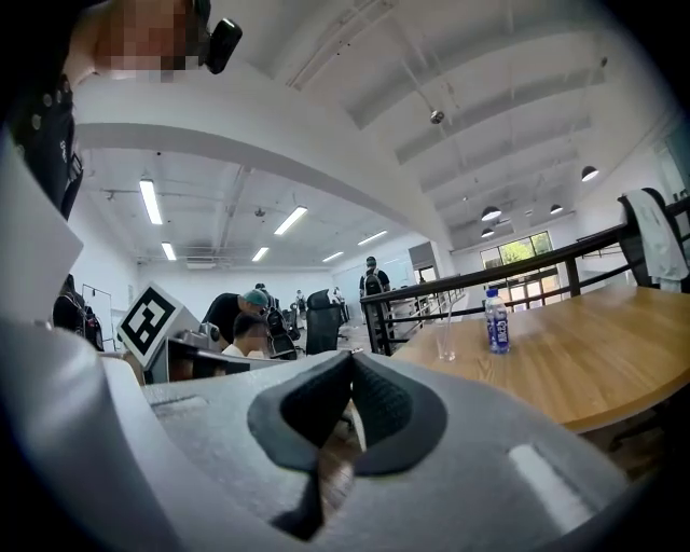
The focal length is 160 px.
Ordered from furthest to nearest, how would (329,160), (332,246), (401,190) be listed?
(332,246) → (401,190) → (329,160)

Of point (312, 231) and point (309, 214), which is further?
point (312, 231)

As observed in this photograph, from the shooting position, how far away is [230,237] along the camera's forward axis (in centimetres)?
465.3

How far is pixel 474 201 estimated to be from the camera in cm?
463.9

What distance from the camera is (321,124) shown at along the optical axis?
1.569 meters

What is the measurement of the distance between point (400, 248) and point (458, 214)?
2.750 metres

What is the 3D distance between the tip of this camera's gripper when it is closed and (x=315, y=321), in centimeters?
150.6

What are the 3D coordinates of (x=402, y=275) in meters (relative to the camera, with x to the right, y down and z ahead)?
(1.916, 0.156, 5.613)

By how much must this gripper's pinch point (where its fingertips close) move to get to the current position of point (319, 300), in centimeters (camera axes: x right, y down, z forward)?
(-26.2, 22.1, 139.5)

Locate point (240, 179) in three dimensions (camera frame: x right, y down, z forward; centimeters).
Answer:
(-202.1, -172.4, 251.7)

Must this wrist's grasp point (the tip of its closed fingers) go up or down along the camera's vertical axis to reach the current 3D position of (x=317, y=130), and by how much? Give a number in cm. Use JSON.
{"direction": "up", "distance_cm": 163.2}

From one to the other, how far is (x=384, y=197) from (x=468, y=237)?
5822 millimetres

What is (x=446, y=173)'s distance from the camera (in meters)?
3.591

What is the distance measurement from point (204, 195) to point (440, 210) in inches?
269.19

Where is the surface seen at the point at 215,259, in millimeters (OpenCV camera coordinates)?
(-4724, -417, 4852)

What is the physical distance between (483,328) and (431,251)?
208.35 inches

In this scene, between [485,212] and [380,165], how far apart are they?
2.913 metres

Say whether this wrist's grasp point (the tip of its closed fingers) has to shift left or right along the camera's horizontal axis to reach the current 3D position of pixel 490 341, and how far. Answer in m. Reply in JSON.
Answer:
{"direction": "right", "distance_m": 0.480}

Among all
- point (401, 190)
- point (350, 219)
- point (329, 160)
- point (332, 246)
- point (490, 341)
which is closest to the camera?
point (490, 341)

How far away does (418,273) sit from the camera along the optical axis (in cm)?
553.9

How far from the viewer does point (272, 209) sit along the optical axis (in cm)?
397.6

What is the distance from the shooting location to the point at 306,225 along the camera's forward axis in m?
5.124

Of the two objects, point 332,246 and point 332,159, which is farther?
point 332,246

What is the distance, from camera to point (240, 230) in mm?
4460

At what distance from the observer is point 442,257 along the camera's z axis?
5.404m

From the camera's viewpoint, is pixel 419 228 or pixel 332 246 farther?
pixel 332 246

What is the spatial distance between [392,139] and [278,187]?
8.606ft
